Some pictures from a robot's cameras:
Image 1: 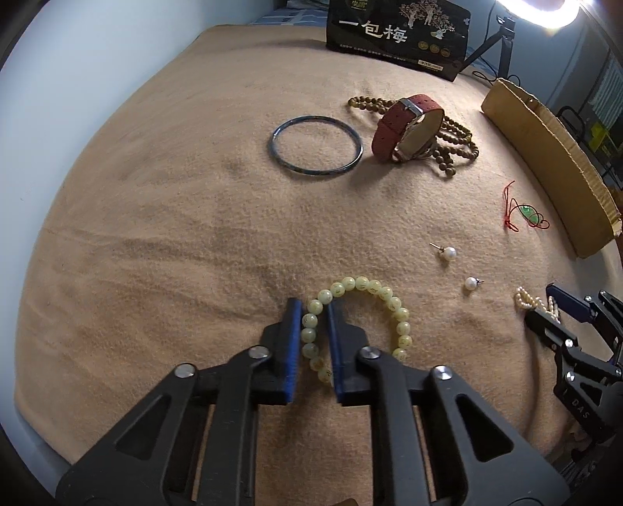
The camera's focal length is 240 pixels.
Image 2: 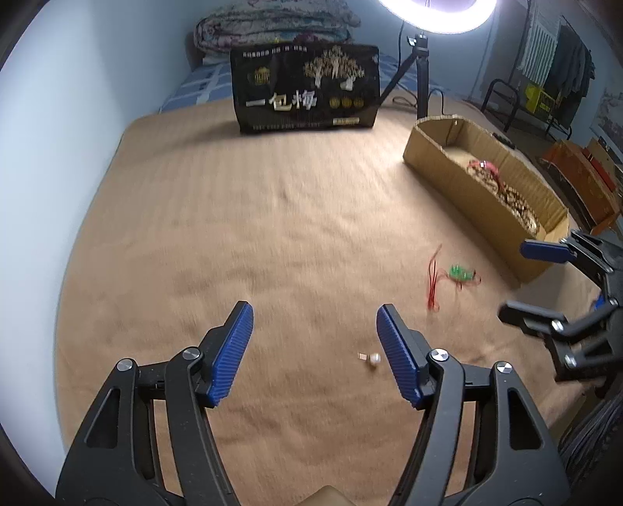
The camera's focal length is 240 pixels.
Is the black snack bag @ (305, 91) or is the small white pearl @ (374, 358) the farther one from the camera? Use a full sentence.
In terms of distance to the camera, between the black snack bag @ (305, 91) and the small white pearl @ (374, 358) the larger belongs to the black snack bag.
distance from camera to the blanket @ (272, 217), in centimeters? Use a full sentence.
The distance from the camera to the blanket @ (272, 217) is 25.5 centimetres.
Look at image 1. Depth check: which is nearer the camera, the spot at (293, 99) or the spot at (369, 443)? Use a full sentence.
Measured from the camera, the closer of the spot at (293, 99) and the spot at (369, 443) is the spot at (369, 443).
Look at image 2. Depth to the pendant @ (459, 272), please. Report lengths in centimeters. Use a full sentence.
The depth of the pendant @ (459, 272) is 22.1 centimetres.
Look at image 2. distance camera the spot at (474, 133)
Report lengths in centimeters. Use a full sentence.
The spot at (474, 133) sits 32.0 centimetres from the camera.
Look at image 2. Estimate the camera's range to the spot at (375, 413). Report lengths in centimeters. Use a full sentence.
In camera coordinates, the spot at (375, 413) has a depth of 15.3 centimetres.
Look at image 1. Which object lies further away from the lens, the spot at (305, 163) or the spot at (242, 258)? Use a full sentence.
Between the spot at (305, 163) and the spot at (242, 258), the one lying at greater depth is the spot at (305, 163).
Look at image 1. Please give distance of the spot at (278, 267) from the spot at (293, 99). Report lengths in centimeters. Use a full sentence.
The actual distance between the spot at (278, 267) and the spot at (293, 99) is close to 17.0 centimetres.
